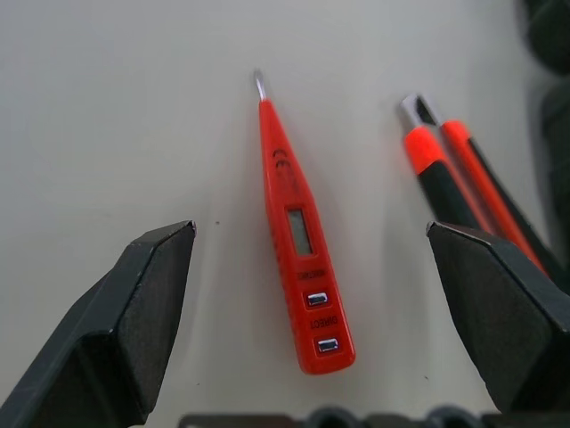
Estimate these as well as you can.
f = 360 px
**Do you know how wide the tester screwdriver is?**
about 2 centimeters

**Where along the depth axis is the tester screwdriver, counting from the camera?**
about 12 centimeters

